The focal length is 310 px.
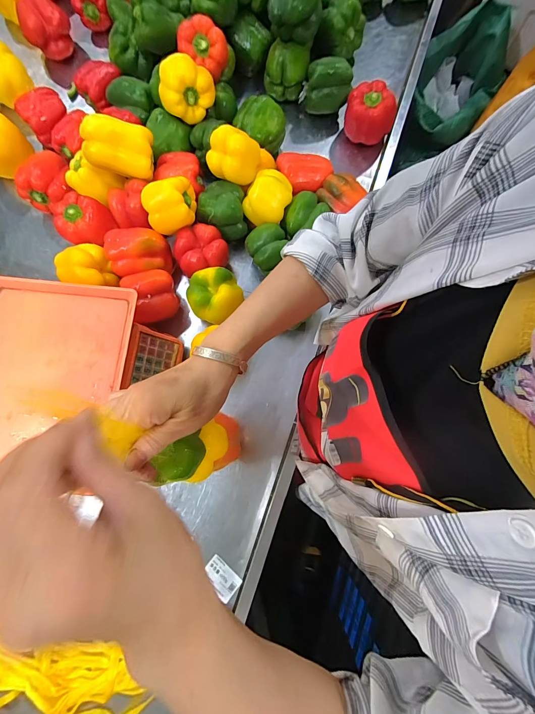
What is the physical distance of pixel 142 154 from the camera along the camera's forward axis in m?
0.53

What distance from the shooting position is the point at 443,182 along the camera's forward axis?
22.9 centimetres

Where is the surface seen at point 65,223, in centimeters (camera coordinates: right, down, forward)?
(-35.4, -23.5, 54.5)

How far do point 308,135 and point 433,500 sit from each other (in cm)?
77.1

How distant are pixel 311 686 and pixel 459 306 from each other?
265mm

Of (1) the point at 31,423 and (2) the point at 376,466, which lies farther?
(1) the point at 31,423

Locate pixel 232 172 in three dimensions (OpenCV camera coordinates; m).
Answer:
(-0.060, -0.321, 0.542)

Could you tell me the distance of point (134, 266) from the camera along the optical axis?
21.09 inches

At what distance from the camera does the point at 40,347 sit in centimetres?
46.6

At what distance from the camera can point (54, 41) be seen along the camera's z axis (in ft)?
2.20

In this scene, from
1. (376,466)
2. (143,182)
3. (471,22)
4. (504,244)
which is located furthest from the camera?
(471,22)

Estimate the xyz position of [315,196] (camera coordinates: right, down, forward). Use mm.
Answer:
(86, -288, 557)

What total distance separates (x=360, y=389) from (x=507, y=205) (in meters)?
0.15

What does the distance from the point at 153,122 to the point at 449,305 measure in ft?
2.11

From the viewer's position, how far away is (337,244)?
330mm

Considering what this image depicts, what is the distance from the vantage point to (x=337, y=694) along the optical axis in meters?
0.22

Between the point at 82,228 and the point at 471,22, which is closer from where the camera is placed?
the point at 82,228

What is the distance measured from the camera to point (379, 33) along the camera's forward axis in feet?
2.38

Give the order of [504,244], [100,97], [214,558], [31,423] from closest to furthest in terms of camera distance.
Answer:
1. [504,244]
2. [31,423]
3. [214,558]
4. [100,97]

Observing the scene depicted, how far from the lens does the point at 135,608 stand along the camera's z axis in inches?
5.24

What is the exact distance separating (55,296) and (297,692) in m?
0.54

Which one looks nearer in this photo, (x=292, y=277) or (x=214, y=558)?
(x=292, y=277)

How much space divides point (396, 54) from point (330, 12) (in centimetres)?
19.2
